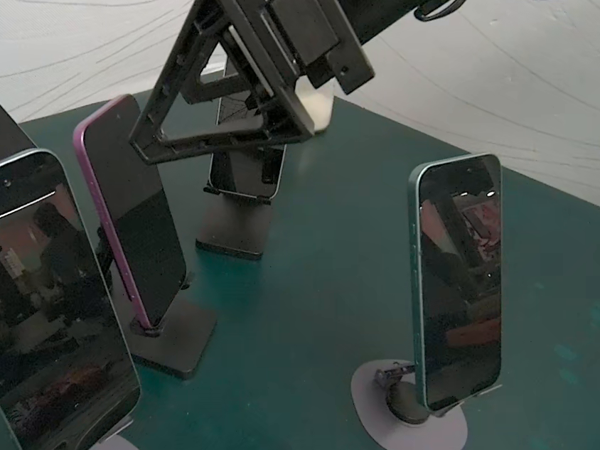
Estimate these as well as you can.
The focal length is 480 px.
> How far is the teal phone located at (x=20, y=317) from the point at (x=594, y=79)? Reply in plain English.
It comes to 0.744 m.
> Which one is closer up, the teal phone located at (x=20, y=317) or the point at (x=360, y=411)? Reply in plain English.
Pretty sure it's the teal phone located at (x=20, y=317).
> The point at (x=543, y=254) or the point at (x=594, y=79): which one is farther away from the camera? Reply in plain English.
It's the point at (x=594, y=79).
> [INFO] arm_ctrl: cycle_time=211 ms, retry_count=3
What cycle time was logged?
211 ms
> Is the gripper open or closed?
I can't tell for sure from this view.
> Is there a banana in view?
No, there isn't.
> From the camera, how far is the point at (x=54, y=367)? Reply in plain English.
0.213 m, roughly.
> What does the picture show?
Several smartphones with dark screens stand on holders on a dark green table, with a black gripper reaching in from the top.
